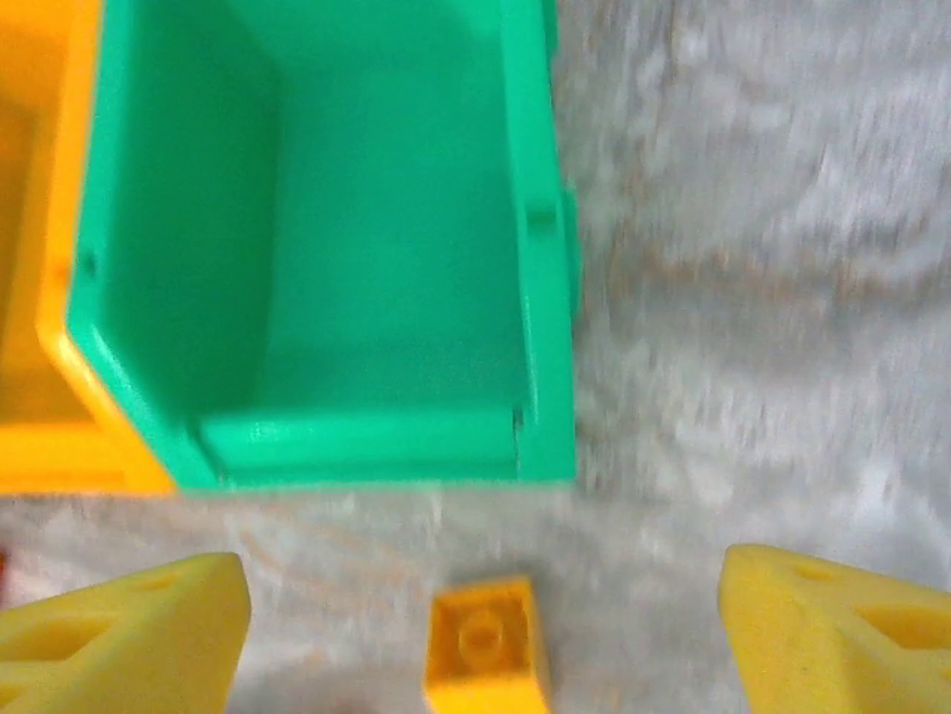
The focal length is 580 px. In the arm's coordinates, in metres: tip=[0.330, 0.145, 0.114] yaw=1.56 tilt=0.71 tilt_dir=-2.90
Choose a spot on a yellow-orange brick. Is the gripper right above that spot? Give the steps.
Yellow-orange brick: pixel (483, 643)
Spot straight below the gripper: (547, 538)
Error right in the image ≈ -0.018 m
Error up in the image ≈ -0.027 m
Image right, in the arm's axes = (cos(yaw), sin(yaw)) = (cos(1.56), sin(1.56)) = (0.011, 1.000)
Image up, in the arm's axes = (-sin(yaw), cos(yaw)) = (-1.000, 0.011)
Move = error right × image right + error up × image up = -0.018 × (0.011, 1.000) + (-0.027) × (-1.000, 0.011) = (0.027, -0.018) m
Goal = tip + move = (0.330, 0.145) + (0.027, -0.018) = (0.357, 0.127) m
Length of the move = √(0.027² + (-0.018)²) = 0.032 m
Lined up (within 0.02 m)? 0.032 ≥ 0.02, so no
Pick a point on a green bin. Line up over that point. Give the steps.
Green bin: pixel (372, 223)
Spot straight below the gripper: (547, 538)
Error right in the image ≈ -0.059 m
Error up in the image ≈ 0.113 m
Image right, in the arm's axes = (cos(yaw), sin(yaw)) = (cos(1.56), sin(1.56)) = (0.011, 1.000)
Image up, in the arm's axes = (-sin(yaw), cos(yaw)) = (-1.000, 0.011)
Move = error right × image right + error up × image up = -0.059 × (0.011, 1.000) + 0.113 × (-1.000, 0.011) = (-0.114, -0.058) m
Goal = tip + move = (0.330, 0.145) + (-0.114, -0.058) = (0.216, 0.087) m
Length of the move = √((-0.114)² + (-0.058)²) = 0.128 m
Lined up to begin with (within 0.02 m)? 0.128 ≥ 0.02, so no
